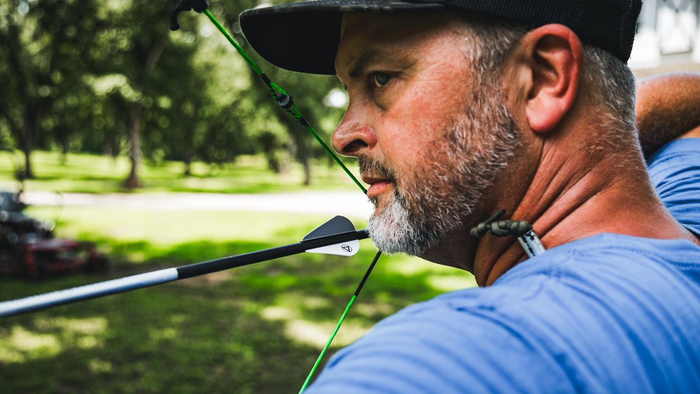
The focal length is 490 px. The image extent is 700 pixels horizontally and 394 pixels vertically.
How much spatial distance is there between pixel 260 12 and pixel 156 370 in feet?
14.7

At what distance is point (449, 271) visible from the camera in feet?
26.7

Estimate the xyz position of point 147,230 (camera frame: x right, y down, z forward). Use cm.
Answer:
(-524, 86, 1267)

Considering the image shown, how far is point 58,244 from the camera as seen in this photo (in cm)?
799

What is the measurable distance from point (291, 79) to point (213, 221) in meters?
11.4

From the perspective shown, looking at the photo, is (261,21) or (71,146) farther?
(71,146)

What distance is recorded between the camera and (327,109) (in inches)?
1215

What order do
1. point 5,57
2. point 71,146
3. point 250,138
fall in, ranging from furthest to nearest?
point 71,146 > point 250,138 > point 5,57

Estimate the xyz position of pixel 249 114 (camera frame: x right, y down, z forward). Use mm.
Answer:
(-7458, -6176, 36469)

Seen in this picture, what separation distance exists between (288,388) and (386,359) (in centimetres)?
424

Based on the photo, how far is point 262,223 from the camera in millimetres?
13898

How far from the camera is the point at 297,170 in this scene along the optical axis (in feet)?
167

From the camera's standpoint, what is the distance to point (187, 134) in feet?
122

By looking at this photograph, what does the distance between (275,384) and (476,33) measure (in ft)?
14.0

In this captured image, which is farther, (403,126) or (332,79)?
(332,79)

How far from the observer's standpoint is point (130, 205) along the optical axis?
57.8ft

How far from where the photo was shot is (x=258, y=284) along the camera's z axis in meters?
7.76

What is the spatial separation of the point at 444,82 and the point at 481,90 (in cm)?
7

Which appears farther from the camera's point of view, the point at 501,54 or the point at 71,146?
the point at 71,146

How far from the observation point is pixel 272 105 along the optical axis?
2489 centimetres

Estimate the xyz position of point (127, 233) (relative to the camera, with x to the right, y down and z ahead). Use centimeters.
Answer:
(-551, 91, 1215)

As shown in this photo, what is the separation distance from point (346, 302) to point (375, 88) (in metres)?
6.13

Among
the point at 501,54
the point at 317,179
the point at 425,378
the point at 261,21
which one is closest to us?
the point at 425,378
